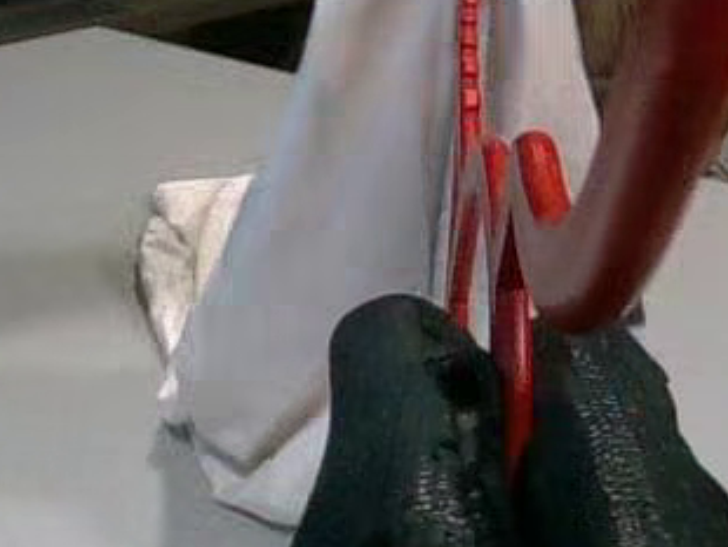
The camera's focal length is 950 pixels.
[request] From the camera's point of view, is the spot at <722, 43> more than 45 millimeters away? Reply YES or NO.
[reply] YES
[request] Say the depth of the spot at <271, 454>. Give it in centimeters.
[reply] Maybe 32.0 centimeters.
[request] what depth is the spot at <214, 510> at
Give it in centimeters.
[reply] Around 32.2 centimeters.
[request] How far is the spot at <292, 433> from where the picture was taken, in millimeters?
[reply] Roughly 313 millimeters from the viewpoint.
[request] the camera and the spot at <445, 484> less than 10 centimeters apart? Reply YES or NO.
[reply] YES
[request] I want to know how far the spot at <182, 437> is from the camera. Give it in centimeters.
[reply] 35.5 centimeters from the camera.
